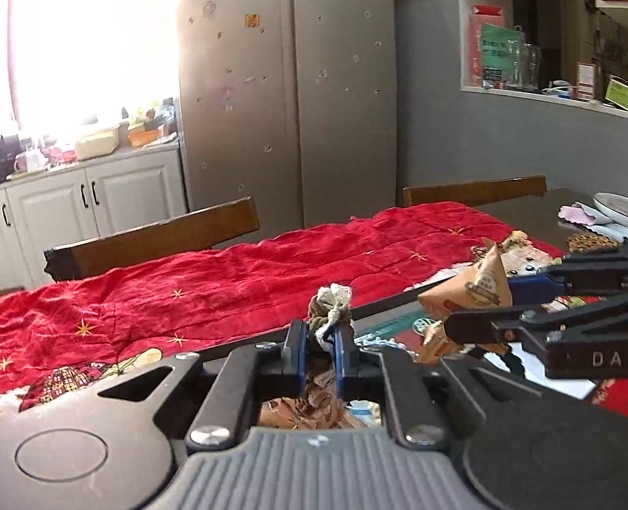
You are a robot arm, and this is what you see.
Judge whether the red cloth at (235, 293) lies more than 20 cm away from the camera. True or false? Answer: true
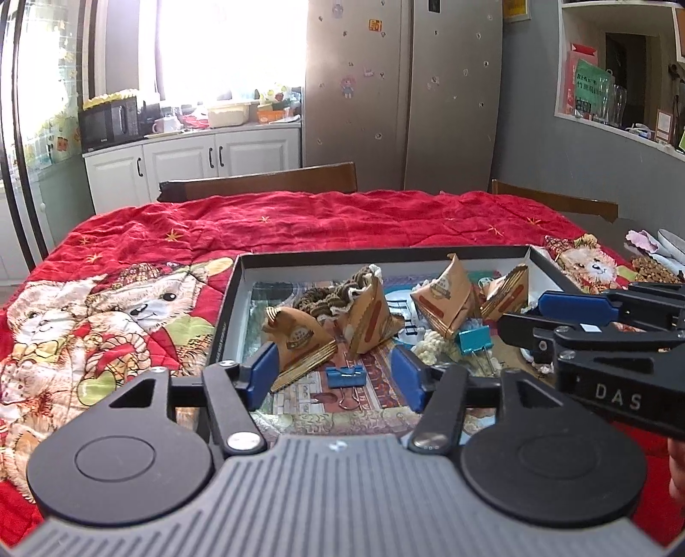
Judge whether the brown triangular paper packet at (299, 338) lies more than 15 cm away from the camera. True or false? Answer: true
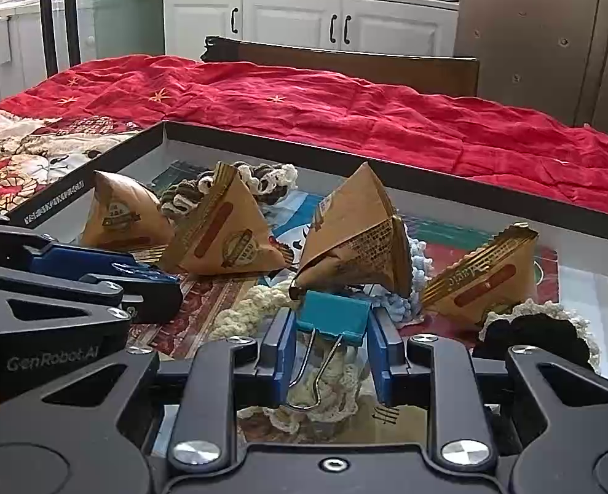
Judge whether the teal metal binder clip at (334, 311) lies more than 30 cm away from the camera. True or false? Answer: false
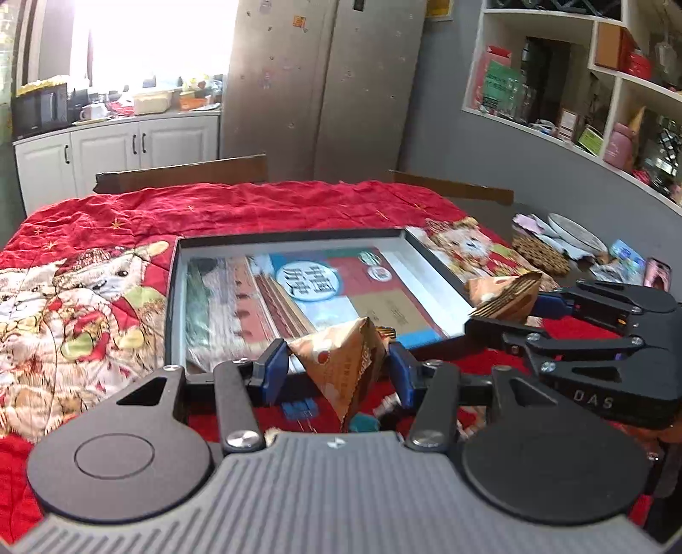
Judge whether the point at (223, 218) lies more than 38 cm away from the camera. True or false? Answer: true
